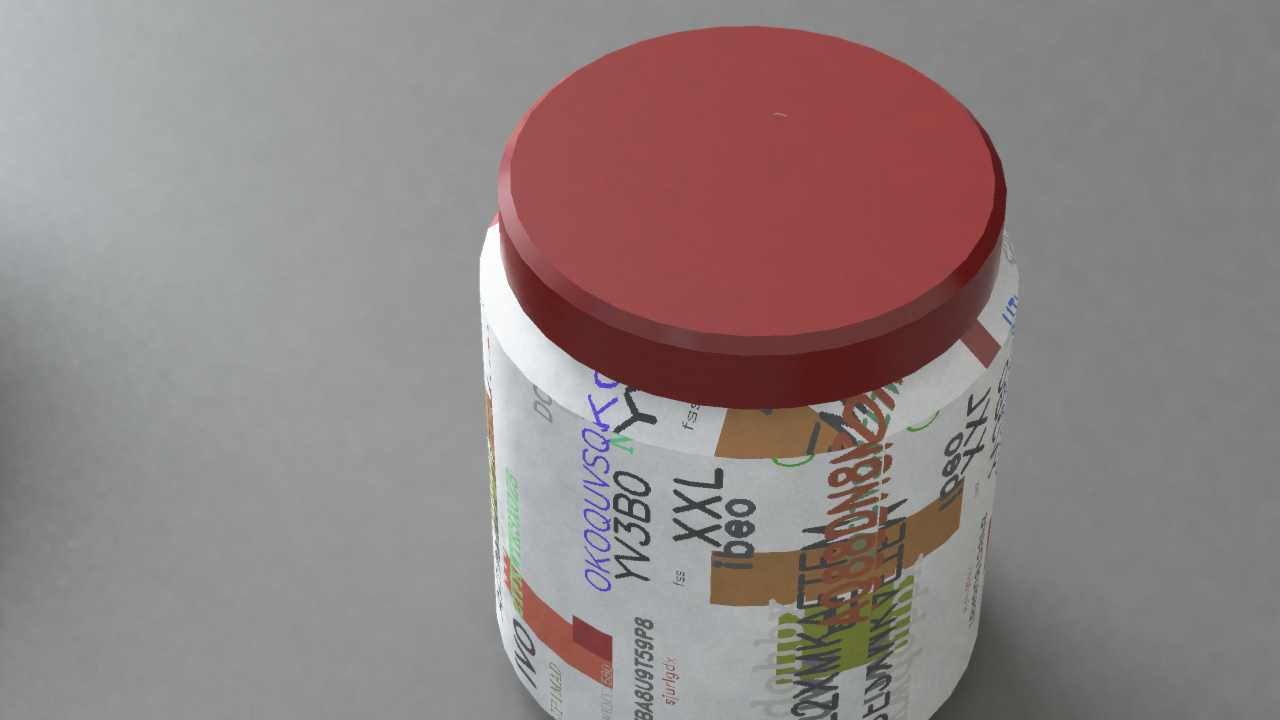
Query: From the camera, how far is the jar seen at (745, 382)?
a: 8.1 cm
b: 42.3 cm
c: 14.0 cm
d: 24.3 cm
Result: b
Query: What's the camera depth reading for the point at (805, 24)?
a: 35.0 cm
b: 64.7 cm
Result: b
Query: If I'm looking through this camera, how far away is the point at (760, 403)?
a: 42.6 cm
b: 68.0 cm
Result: a
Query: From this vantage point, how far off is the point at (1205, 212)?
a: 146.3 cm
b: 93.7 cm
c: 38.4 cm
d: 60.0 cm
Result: d
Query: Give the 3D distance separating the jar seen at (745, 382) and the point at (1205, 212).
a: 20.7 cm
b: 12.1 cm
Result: a
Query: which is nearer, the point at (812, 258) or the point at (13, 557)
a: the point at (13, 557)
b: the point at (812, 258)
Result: b
